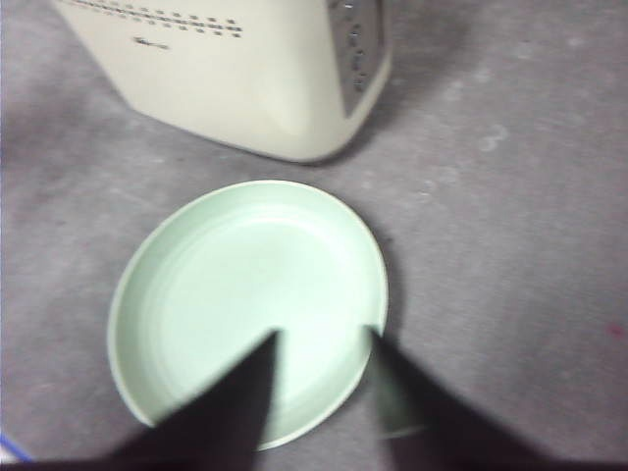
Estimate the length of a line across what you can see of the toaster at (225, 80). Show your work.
True size ≈ 24.3 cm
Edges: (111, 80), (385, 80)
Size in the image = 385 − 111 = 274 px
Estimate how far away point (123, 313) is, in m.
0.327
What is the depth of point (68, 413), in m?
0.322
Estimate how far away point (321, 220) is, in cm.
35.0
